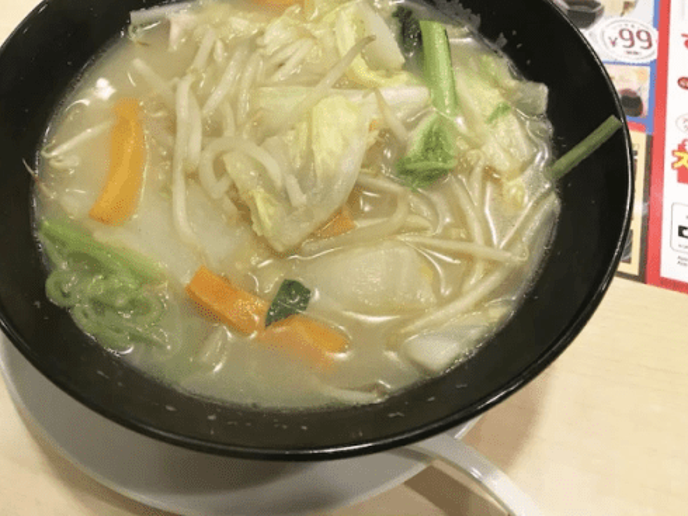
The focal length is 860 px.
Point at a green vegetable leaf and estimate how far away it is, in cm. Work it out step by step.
Location: (103, 286)
Edge pixels: (41, 224), (159, 343)
Span in pixels = √((159 - 41)² + (343 - 224)²) = 168 px
Physical span ≈ 5.0 cm
Depth = focal length × physical span / span in pixels = 860 × 5.0 / 168 = 25.6 cm
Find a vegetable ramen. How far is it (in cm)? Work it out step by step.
Location: (294, 191)
Edge pixels: (37, 208), (551, 175)
Span in pixels = √((551 - 37)² + (208 - 175)²) = 515 px
Physical span ≈ 16.4 cm
Depth = focal length × physical span / span in pixels = 860 × 16.4 / 515 = 27.4 cm
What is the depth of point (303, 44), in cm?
31.1
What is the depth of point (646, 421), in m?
0.262
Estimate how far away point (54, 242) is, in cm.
26.8
